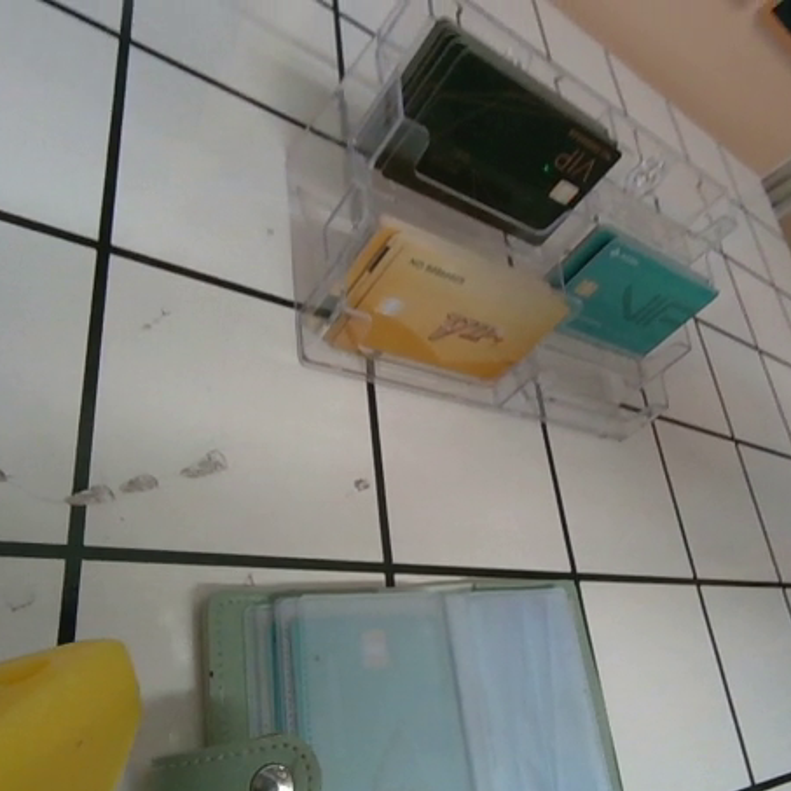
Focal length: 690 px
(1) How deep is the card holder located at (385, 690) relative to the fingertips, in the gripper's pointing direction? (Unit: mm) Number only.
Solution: 83
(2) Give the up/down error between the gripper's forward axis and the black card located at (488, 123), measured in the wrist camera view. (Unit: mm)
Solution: up 59
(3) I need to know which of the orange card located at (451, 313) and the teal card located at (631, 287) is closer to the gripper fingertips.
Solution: orange card
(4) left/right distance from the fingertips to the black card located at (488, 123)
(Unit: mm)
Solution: right 5
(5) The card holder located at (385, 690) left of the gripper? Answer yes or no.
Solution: Yes.
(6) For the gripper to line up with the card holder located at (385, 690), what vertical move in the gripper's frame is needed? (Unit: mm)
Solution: down 95
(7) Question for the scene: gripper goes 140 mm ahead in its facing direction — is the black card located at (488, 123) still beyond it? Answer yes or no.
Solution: Yes.
